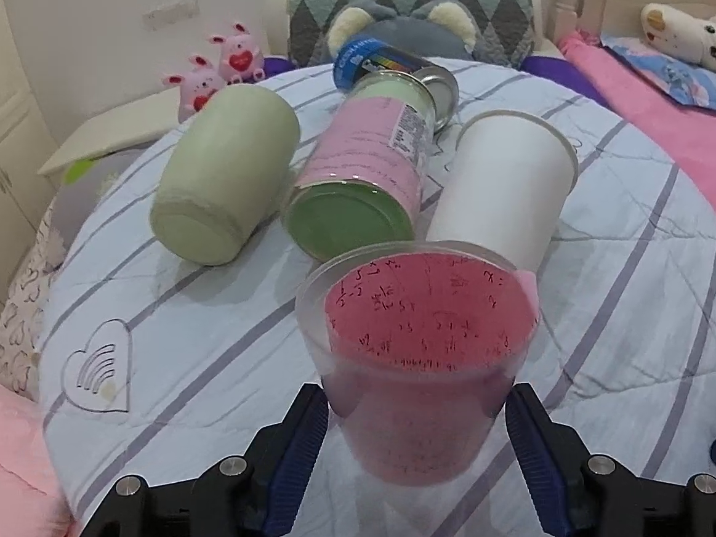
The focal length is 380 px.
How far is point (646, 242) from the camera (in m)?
0.211
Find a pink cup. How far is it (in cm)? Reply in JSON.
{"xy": [458, 326], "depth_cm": 11.3}
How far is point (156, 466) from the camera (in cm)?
13.4
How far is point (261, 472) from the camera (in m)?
0.074
